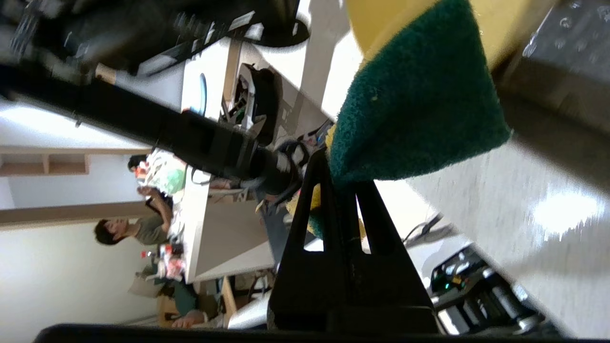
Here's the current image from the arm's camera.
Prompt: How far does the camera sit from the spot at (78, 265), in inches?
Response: 126.0 in, roughly.

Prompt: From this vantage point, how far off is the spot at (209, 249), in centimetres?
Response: About 170.1 cm.

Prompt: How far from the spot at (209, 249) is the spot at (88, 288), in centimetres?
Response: roughly 257.7 cm

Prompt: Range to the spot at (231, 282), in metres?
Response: It's roughly 1.941 m from the lens.

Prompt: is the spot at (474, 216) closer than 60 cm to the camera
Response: Yes.

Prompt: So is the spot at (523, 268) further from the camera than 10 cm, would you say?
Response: Yes.

